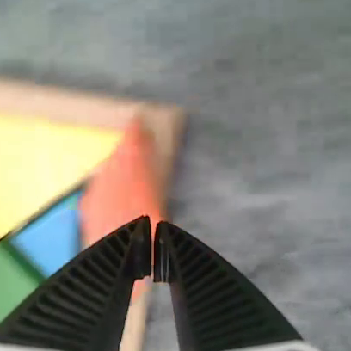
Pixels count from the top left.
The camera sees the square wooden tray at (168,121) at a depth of 13.0cm.
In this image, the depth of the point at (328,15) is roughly 12.3cm.
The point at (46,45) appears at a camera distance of 13.2cm.
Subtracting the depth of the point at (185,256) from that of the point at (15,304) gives 5.2cm.
